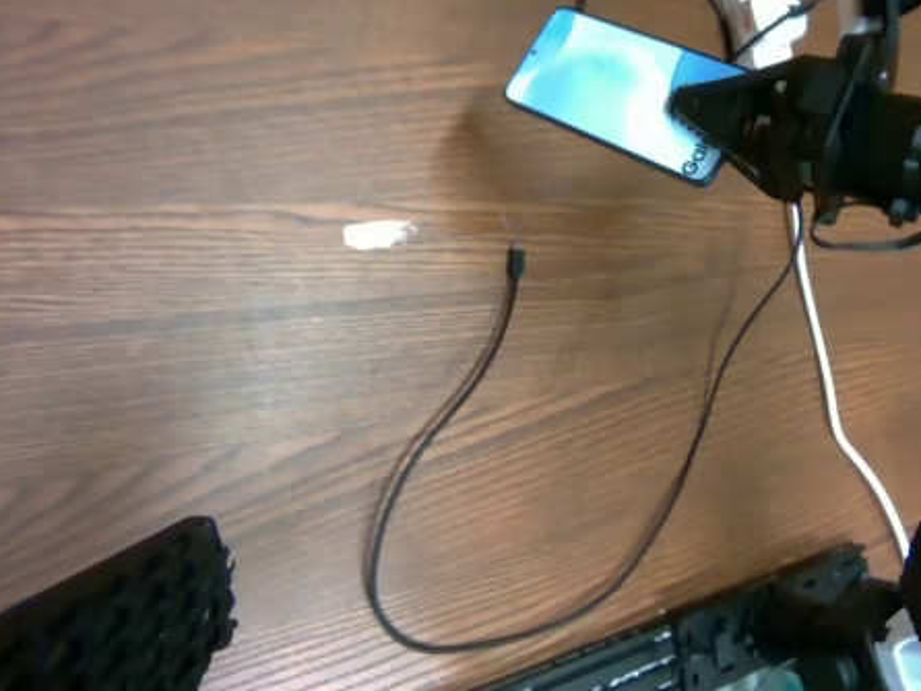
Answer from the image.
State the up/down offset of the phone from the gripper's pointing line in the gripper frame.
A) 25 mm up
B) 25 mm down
A
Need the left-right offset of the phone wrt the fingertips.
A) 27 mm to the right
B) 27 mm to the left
A
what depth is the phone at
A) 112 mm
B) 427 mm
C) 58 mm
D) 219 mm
B
